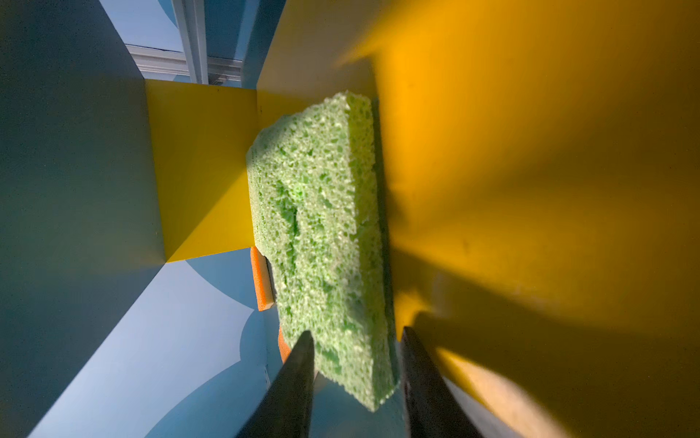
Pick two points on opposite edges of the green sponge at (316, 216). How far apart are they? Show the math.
Real span ≈ 11.9 cm
Edge pixels: (306, 108), (332, 380)
Span in the image = √((332 − 306)² + (380 − 108)²) = 273 px
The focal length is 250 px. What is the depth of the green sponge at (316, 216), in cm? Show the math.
Depth = focal length × real span / span in the image = 250 × 11.9 / 273 = 10.9 cm
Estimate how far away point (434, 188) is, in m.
0.08
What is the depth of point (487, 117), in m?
0.06
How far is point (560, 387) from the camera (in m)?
0.06
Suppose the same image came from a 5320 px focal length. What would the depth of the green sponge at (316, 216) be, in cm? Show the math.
Depth = focal length × real span / span in the image = 5320 × 11.9 / 273 = 231.9 cm
